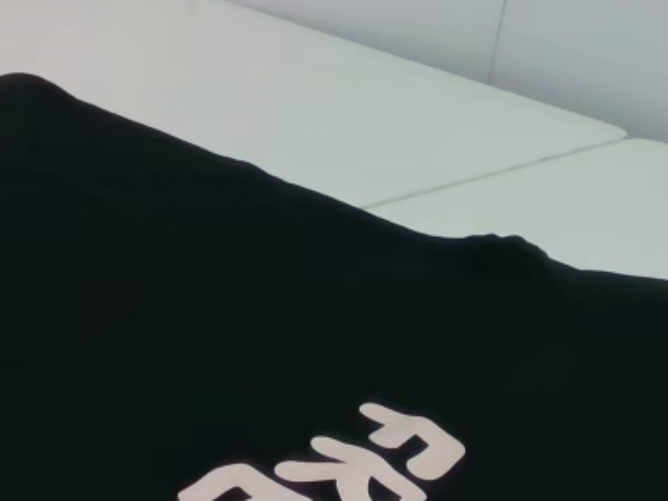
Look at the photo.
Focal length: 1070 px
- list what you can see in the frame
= A black piece of fabric with pale lettering, lying on white panels with seams between them.
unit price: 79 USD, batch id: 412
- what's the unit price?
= 79 USD
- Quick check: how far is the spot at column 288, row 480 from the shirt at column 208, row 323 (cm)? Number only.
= 11.7
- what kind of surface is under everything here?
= a smooth white surface with seams
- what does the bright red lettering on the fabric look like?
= The lettering isn't red, it's a pale off-white or pinkish color.
